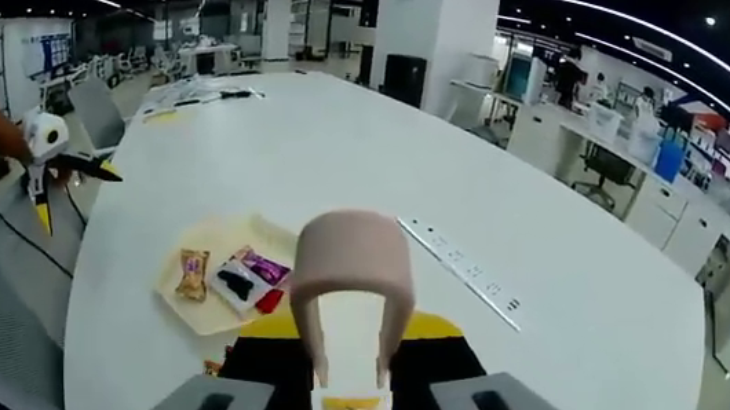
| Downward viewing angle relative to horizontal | 34 degrees |
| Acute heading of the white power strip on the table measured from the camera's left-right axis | 56 degrees |
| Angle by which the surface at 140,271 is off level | 0 degrees |
